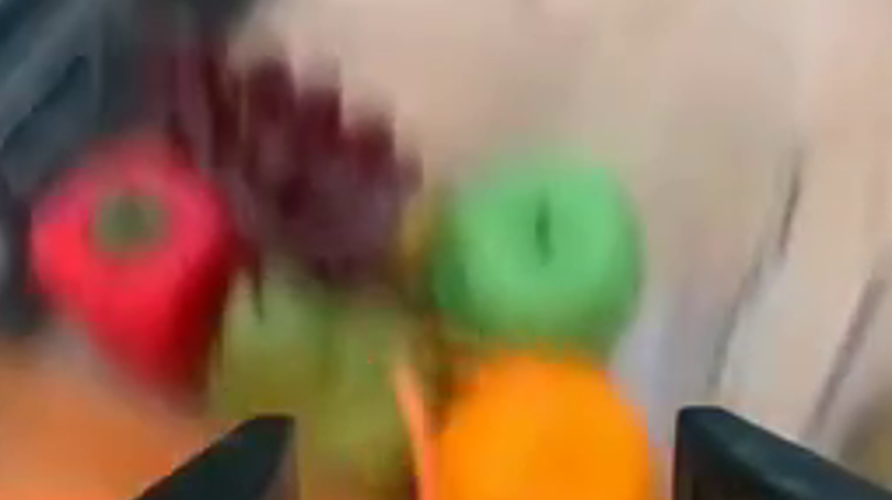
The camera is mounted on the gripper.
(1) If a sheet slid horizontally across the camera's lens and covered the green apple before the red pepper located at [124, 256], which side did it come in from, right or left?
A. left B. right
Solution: B. right
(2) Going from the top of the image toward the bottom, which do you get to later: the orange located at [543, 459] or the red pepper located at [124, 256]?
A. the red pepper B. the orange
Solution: B. the orange
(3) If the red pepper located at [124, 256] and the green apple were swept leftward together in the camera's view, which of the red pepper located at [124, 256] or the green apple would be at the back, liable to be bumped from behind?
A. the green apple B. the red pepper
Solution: A. the green apple
